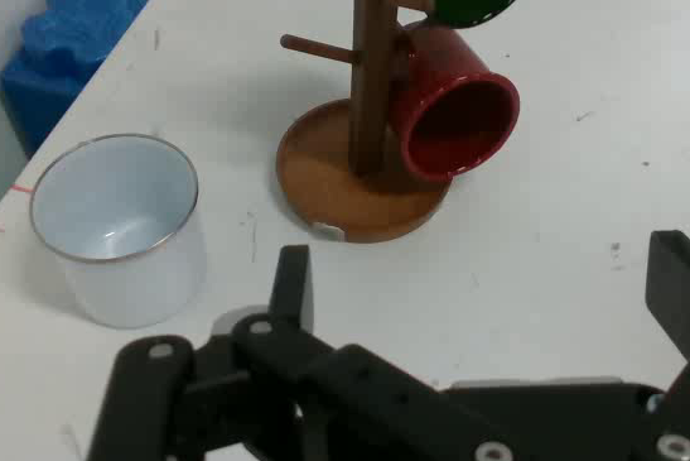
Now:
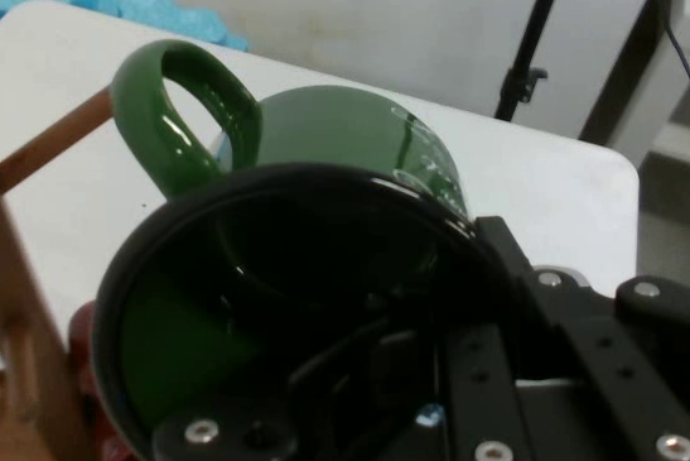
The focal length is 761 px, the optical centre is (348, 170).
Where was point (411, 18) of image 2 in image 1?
out of view
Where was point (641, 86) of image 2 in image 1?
out of view
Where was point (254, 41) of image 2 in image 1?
out of view
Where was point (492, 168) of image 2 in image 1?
out of view
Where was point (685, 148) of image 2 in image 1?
out of view
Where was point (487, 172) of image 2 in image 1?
out of view
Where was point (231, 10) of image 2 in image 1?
out of view
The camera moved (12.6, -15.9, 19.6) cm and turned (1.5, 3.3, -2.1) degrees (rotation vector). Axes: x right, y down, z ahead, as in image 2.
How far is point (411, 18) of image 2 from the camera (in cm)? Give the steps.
In image 1: out of view, so can't triangulate
Depth by eye ≈ 113.8 cm
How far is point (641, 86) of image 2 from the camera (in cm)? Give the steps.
In image 1: out of view, so can't triangulate
Depth by eye ≈ 112.5 cm
